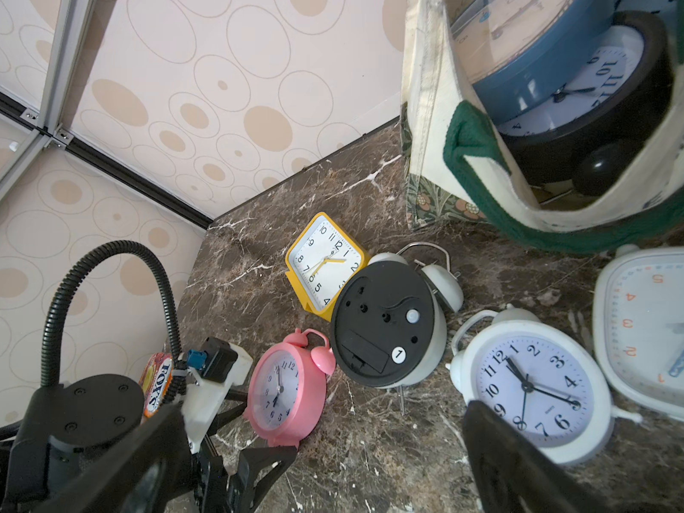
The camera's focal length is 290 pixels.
### Estimate the sideways and vertical offset of the canvas bag at pixel 464,178 from the gripper's line of sight. Answer in inches.
3.3 in right, then 1.9 in up.

### How far is the canvas bag at pixel 464,178 in front of your fingers, counting only the gripper's forward direction, in inches?
Approximately 4.4 in.

### Please find the distance between the pink alarm clock at pixel 287,383 and the gripper's fingertips. Answer in inches.
Approximately 11.5 in.

### Am I, at my fingertips, closer than 4 in to the white clock at pixel 524,369? Write 1 for yes and 0 for no.
0

